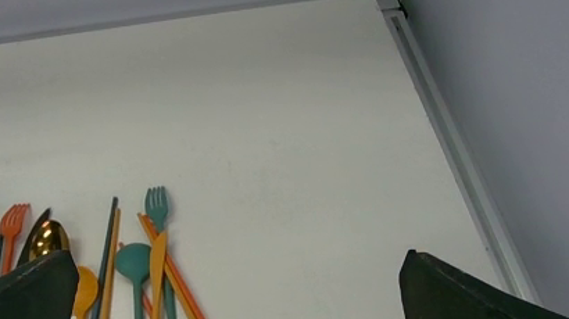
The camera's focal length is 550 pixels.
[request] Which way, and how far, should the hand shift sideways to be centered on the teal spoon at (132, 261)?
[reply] Left by 0.098 m.
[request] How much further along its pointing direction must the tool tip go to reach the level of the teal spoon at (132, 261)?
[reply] Roughly 0.205 m.
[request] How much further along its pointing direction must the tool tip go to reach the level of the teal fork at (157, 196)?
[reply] Roughly 0.282 m.
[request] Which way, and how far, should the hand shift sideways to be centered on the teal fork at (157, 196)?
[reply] Left by 0.081 m.
